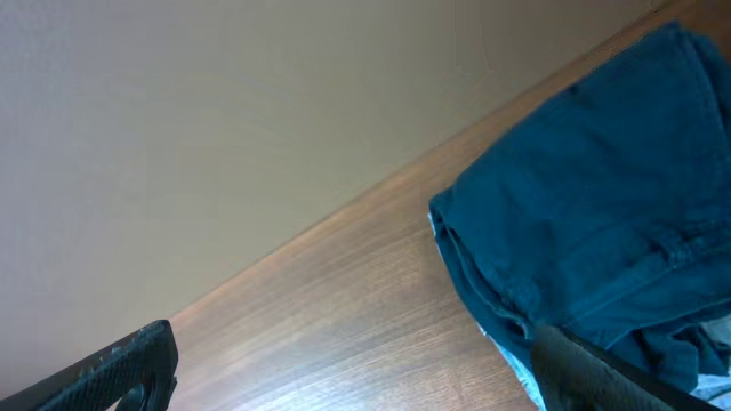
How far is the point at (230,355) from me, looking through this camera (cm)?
57.7 centimeters

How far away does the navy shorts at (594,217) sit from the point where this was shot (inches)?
10.6 inches

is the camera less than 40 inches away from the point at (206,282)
yes

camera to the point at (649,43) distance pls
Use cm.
30.3 centimeters

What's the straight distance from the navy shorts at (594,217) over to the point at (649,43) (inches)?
6.3 inches

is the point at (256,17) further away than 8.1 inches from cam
yes

